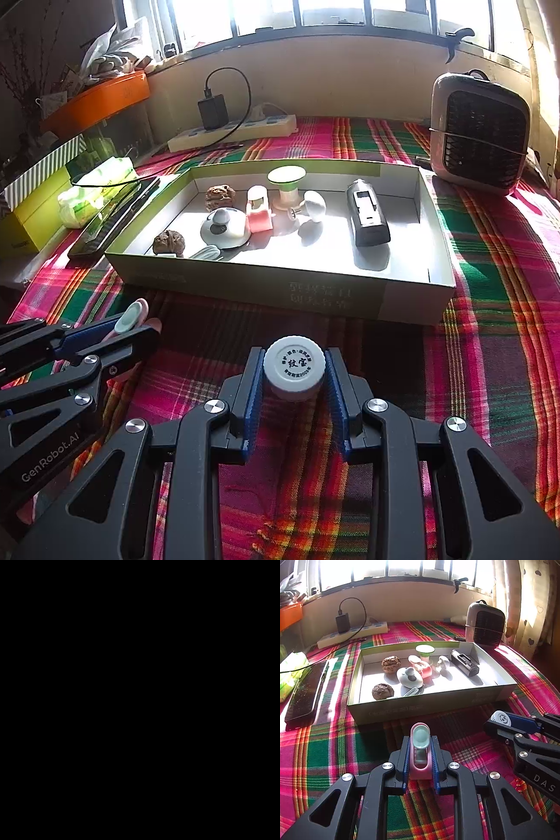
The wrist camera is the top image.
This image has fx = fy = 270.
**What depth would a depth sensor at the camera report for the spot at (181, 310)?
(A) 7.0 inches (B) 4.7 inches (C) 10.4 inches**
(A)

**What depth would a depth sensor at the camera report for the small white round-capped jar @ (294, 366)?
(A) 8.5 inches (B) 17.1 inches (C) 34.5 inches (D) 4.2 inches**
(D)

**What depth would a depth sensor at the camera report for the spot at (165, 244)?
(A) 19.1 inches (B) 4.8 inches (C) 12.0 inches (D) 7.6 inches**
(D)

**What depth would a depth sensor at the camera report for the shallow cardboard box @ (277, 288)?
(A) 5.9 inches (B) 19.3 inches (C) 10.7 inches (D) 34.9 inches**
(A)

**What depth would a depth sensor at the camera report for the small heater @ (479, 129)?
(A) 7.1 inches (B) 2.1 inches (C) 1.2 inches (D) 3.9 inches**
(A)

